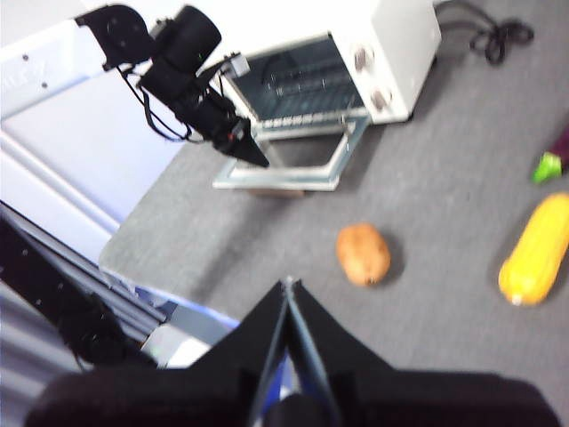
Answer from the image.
> What forward advance puts the fingertips level with the potato? (in cm) Round it.
32 centimeters
> The potato: left or right of the hand?
right
